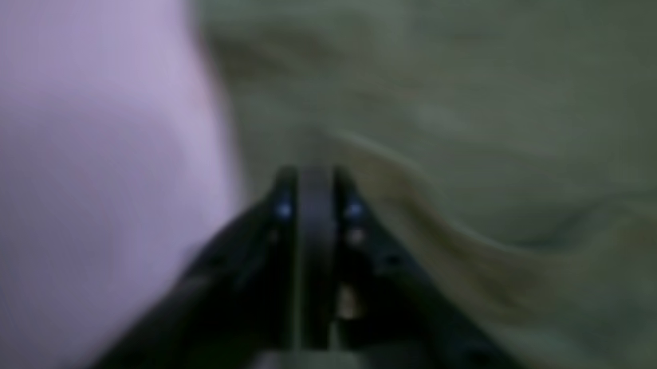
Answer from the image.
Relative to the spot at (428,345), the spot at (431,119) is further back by 3.7 inches.
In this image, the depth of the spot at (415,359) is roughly 2.6 inches.
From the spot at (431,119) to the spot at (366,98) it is 1.0 inches.
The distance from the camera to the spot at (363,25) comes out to 6.2 inches.
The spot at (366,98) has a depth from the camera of 6.3 inches.
